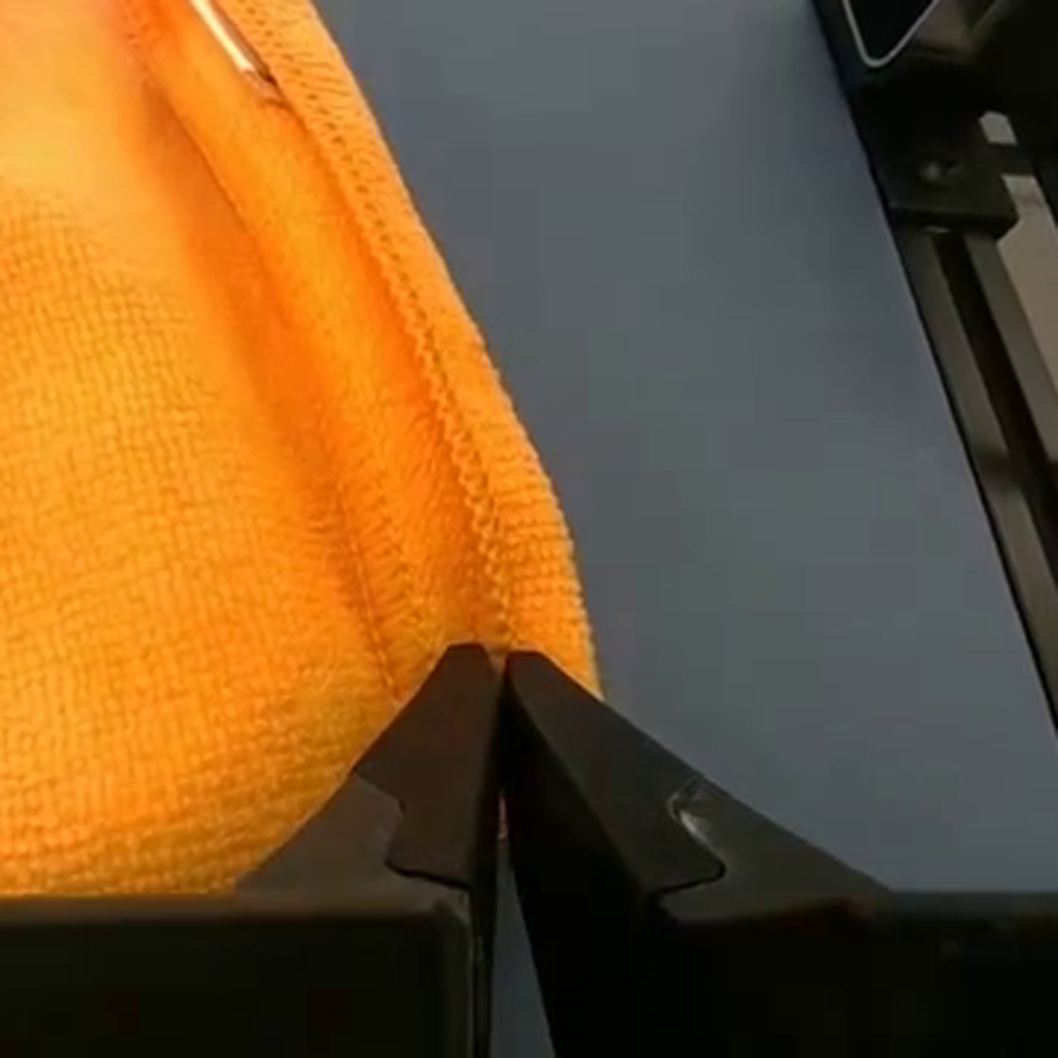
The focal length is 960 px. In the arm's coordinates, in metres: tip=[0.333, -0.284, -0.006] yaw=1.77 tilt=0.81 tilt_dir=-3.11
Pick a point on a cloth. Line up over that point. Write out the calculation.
Cloth: at (395, 545)
Where the gripper would land: (496, 702)
Offset right in the image: about -0.013 m
Offset up in the image: about 0.018 m
Image right, in the arm's axes = (cos(yaw), sin(yaw)) = (cos(1.77), sin(1.77)) = (-0.198, 0.980)
Image up, in the arm's axes = (-sin(yaw), cos(yaw)) = (-0.980, -0.198)
Move = offset right * image right + offset up * image up = -0.013 * (-0.198, 0.980) + 0.018 * (-0.980, -0.198) = (-0.015, -0.016) m
Goal = tip + move = (0.333, -0.284) + (-0.015, -0.016) = (0.318, -0.300) m
Length of the move = sqrt((-0.015)^2 + (-0.016)^2) = 0.022 m
Already lined up (within 0.02 m)? 0.022 >= 0.02, so no
